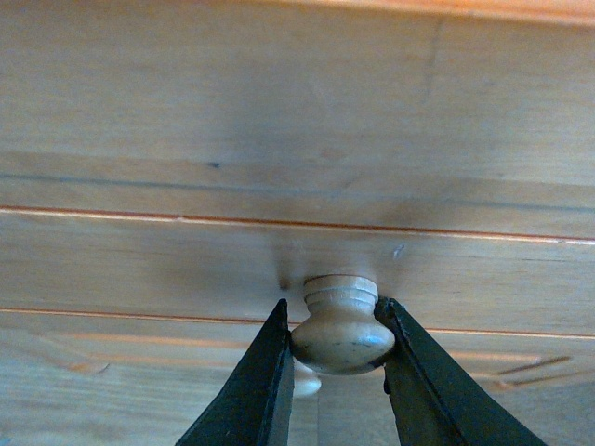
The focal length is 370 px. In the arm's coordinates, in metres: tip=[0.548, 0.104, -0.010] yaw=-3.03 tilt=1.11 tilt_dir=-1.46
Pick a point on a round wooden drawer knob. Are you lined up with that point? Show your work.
Round wooden drawer knob: pixel (341, 325)
Spot straight below the gripper: (327, 310)
Error right in the image ≈ 0.001 m
Error up in the image ≈ -0.010 m
Image right, in the arm's axes = (cos(yaw), sin(yaw)) = (cos(-3.03), sin(-3.03)) = (-0.994, -0.111)
Image up, in the arm's axes = (-sin(yaw), cos(yaw)) = (0.111, -0.994)
Move = error right × image right + error up × image up = 0.001 × (-0.994, -0.111) + (-0.010) × (0.111, -0.994) = (-0.002, 0.010) m
New position = tip + move = (0.548, 0.104) + (-0.002, 0.010) = (0.546, 0.114) m
Length of the move = √((-0.002)² + 0.010²) = 0.010 m
Lined up (within 0.02 m)? 0.010 < 0.02, so yes
